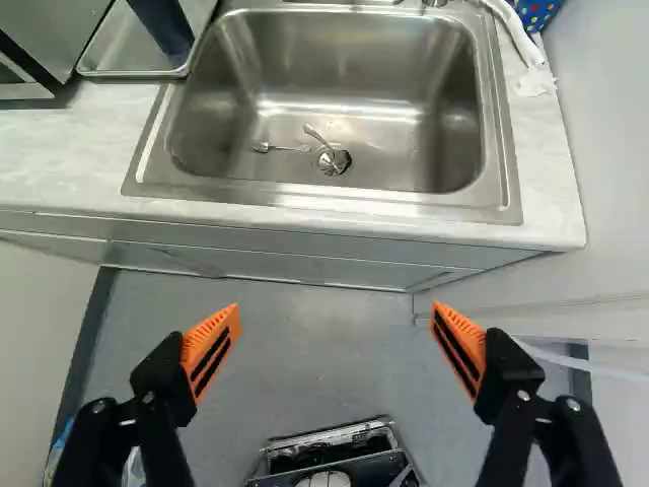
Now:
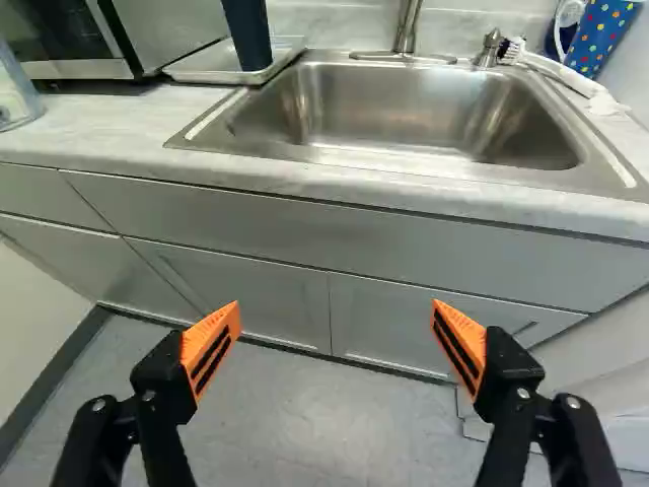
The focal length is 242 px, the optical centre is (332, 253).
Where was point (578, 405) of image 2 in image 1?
on the gripper
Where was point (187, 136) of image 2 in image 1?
[137, 178]
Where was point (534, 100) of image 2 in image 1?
[473, 71]
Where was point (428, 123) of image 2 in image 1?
[377, 74]
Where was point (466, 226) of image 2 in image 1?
[380, 242]
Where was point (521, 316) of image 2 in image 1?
[439, 270]
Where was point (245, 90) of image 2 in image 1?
[172, 87]
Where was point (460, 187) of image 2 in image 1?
[371, 221]
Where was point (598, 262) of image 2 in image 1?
[478, 253]
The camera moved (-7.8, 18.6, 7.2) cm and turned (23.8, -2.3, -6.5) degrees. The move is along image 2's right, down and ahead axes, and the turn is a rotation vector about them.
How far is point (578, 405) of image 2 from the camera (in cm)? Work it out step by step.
In image 1: it moves with the camera, so can't triangulate
Depth ≈ 9.6 cm
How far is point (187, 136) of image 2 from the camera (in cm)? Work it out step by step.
In image 1: (137, 178)
Lens distortion: small
Corrected for the turn = (137, 178) rotated by (-23.8, 2.3, 6.5) degrees = (166, 262)
Shift in y = 262 - 136 = 126 px
Pixels from centre = 262 - 253 = 9 px
Depth = (focal length * move down - pixels from centre * move ahead) / shift = (242 * 18.6 - 9 * 7.2) / 126 = (4501.2 - 64.8) / 126 = 4436.4 / 126 = 35.2 cm
